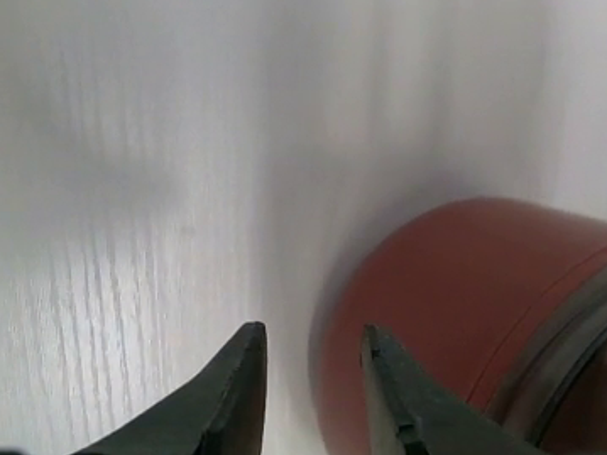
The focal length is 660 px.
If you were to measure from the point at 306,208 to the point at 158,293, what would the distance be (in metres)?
0.061

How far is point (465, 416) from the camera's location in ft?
0.298

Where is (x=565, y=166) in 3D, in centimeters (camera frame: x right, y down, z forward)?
(12.1, -2.8, 30.2)

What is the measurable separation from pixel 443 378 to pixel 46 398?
12.9 centimetres

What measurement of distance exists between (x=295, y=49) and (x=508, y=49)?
3.84 inches

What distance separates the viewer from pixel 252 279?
24.1 cm

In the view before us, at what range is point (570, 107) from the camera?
29.5 centimetres

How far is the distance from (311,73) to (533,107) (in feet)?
0.359

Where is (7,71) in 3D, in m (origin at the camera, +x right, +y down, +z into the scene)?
(-0.083, -0.044, 0.190)

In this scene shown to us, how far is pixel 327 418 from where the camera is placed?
25.1cm

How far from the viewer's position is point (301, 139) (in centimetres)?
23.7

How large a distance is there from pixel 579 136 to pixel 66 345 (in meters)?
0.236

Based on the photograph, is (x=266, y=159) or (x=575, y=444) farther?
(x=266, y=159)

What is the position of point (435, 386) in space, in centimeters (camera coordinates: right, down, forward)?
(2.1, 2.6, 10.4)

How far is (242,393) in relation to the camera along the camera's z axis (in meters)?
0.102

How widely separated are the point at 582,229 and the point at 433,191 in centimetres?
7.2

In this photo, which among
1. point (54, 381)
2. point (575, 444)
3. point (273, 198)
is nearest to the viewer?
point (575, 444)

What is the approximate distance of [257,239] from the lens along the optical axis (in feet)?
0.780

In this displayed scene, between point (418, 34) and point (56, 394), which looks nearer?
point (56, 394)

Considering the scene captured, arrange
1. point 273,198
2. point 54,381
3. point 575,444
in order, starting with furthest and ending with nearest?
point 273,198, point 54,381, point 575,444

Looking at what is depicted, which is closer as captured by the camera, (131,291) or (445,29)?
(131,291)

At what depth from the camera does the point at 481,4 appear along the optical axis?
25.9 centimetres

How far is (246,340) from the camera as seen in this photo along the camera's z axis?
0.131 metres
